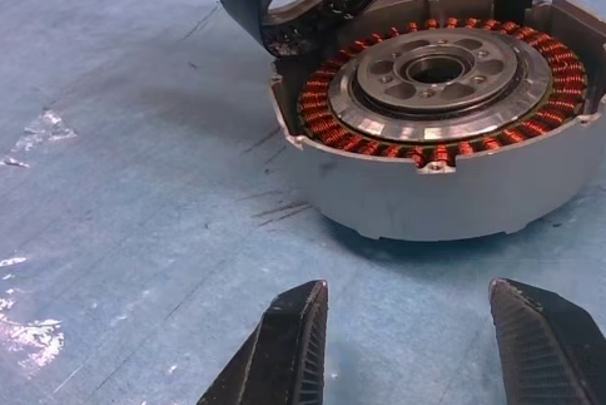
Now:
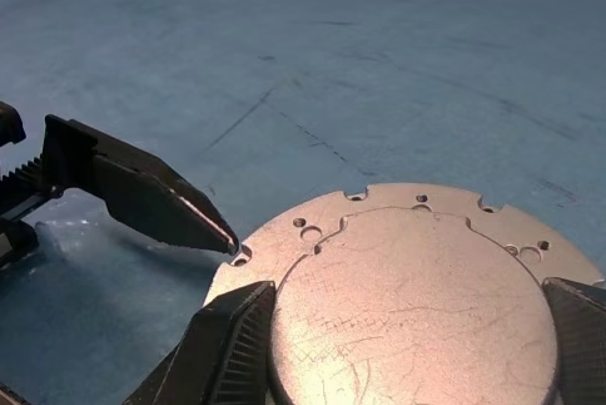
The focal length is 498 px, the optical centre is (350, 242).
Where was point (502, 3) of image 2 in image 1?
out of view
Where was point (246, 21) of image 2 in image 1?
out of view
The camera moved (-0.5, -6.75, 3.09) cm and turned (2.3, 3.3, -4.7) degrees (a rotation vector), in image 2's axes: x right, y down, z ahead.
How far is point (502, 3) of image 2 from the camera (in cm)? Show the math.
In image 1: out of view, so can't triangulate
Depth by eye ≈ 33.4 cm
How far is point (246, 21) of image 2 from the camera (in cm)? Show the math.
In image 1: out of view, so can't triangulate
Depth by eye ≈ 34.4 cm
